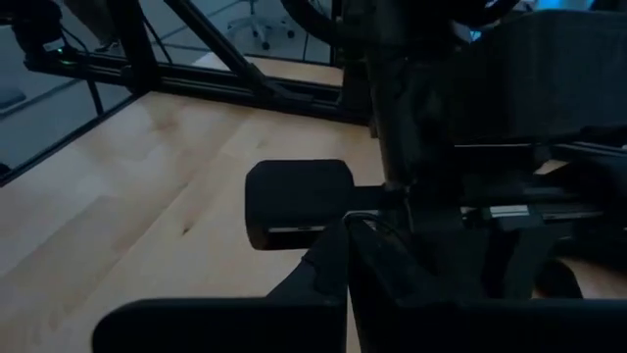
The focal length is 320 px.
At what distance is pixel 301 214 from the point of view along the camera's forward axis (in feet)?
0.370

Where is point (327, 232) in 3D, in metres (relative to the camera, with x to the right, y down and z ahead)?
(0.003, 0.016, 0.092)

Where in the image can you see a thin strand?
(371,226)

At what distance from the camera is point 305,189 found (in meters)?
0.118

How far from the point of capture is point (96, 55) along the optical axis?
581 millimetres

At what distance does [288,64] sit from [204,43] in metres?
0.160

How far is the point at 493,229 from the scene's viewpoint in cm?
12.5

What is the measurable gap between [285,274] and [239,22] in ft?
9.065

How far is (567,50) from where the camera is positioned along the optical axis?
8.4 centimetres

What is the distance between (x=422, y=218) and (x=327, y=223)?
0.041 meters

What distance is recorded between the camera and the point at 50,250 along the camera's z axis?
0.995ft

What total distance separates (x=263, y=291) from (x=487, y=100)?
0.231 metres

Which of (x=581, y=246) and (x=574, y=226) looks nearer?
(x=574, y=226)

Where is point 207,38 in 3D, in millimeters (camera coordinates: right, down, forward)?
(-153, -195, 446)

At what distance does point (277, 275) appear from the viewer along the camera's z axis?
282 mm

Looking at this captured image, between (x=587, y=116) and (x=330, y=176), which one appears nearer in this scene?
(x=587, y=116)

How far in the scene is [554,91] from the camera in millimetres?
85

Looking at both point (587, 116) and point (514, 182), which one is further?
point (514, 182)
